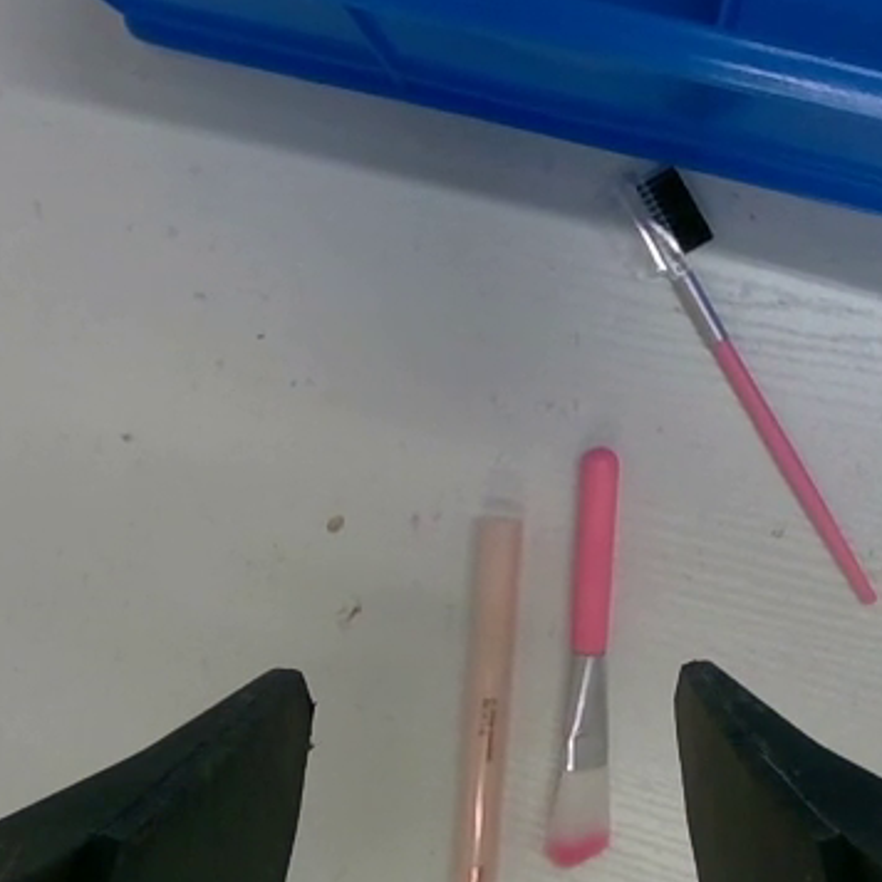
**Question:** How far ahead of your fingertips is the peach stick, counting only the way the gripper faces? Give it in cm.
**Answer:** about 6.9 centimeters

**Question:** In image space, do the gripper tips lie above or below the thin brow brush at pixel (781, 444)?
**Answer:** below

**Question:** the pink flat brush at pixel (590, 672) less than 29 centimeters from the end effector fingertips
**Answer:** yes

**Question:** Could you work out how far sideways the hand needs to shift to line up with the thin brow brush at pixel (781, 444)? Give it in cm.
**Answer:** 7.7 centimeters right

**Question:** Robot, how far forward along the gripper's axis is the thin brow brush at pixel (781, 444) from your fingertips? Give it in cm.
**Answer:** about 11.8 centimeters

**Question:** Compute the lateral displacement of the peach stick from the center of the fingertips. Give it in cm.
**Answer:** 0.6 centimeters left

